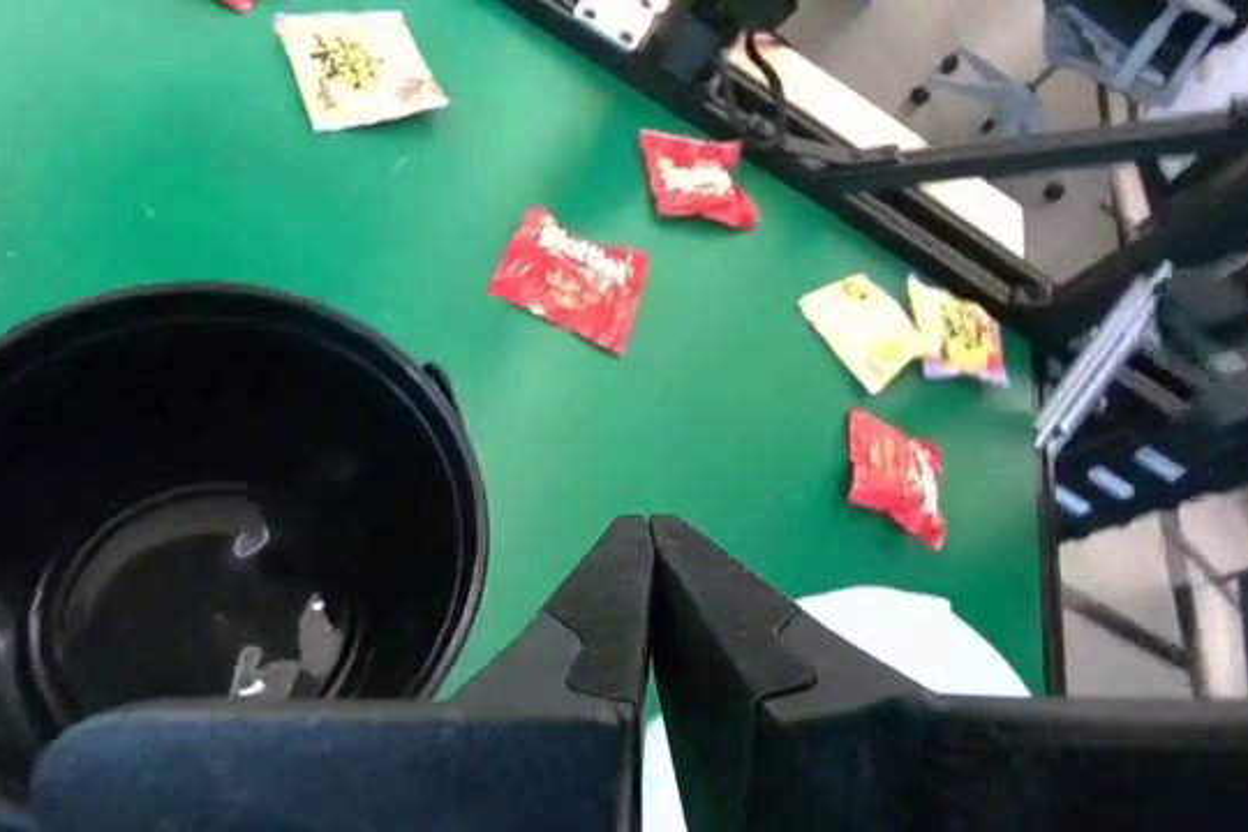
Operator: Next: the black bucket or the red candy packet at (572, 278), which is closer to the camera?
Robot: The black bucket.
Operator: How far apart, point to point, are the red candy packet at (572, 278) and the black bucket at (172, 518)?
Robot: ~0.237 metres.
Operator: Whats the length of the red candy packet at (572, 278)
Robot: ~0.082 metres.
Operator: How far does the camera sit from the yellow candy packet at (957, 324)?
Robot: ~0.538 metres.
